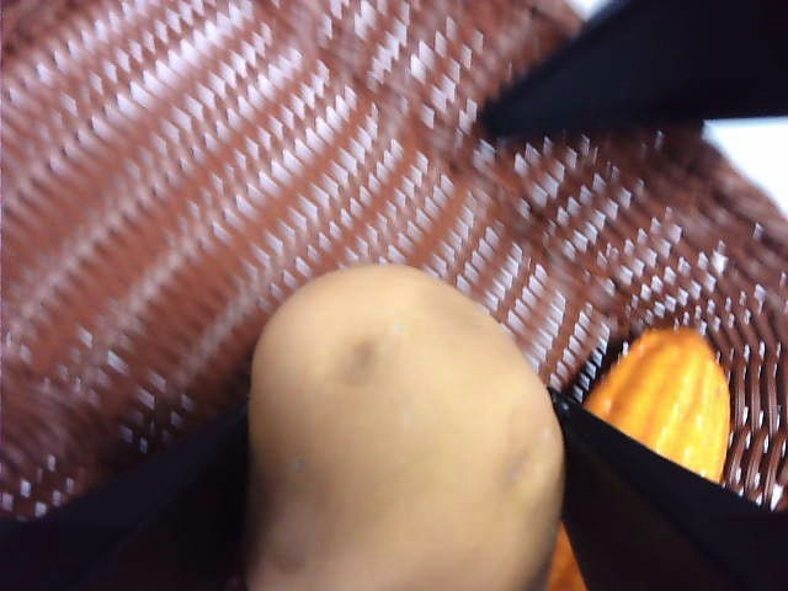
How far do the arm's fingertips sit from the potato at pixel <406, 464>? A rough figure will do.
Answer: ~5cm.
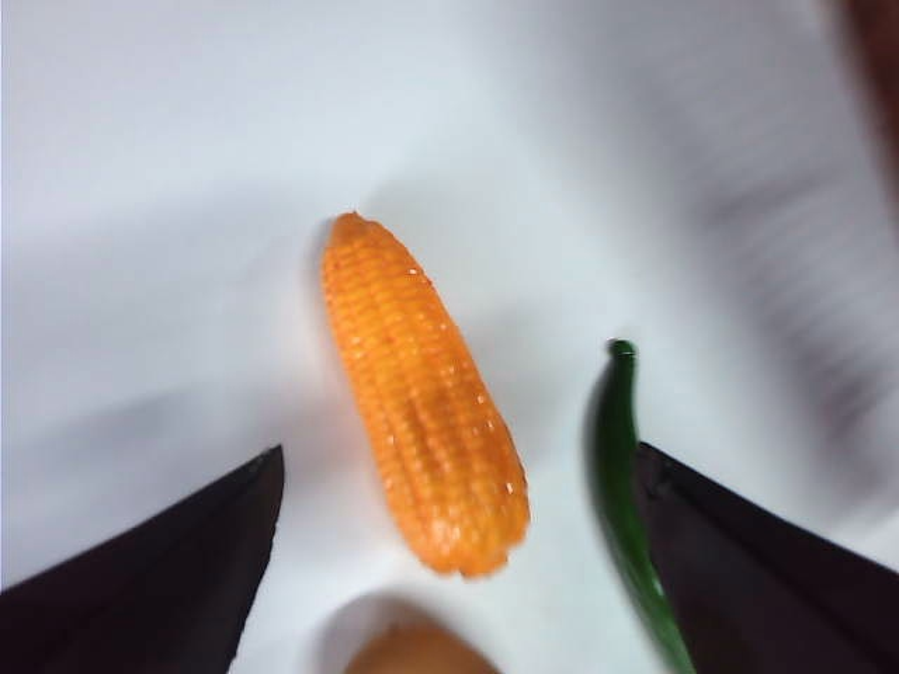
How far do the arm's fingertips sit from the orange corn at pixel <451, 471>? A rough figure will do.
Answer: ~7cm.
